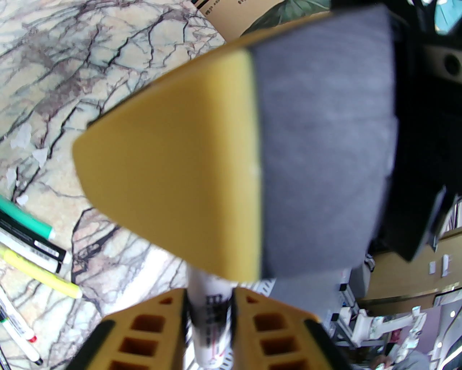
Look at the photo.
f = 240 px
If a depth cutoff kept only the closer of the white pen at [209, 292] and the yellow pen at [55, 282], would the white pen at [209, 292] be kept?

Yes

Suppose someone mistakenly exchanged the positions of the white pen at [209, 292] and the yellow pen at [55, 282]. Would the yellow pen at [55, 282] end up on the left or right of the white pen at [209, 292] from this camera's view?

Right

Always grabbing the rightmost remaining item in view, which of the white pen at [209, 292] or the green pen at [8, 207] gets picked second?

The green pen

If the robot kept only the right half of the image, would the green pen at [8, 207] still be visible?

No

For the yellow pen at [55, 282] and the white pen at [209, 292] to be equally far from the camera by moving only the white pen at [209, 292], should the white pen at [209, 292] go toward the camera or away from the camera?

Away from the camera

